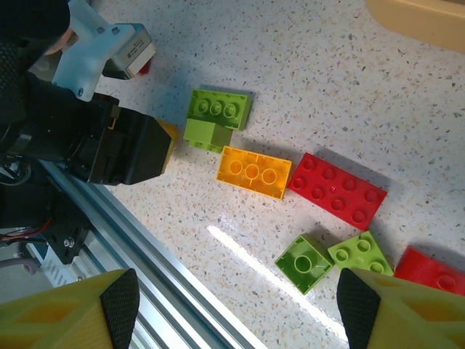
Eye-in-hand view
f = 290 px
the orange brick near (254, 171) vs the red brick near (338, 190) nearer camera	The red brick
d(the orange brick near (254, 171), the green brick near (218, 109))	78 mm
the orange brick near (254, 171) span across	31 mm
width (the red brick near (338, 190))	31 mm
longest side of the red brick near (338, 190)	63 mm
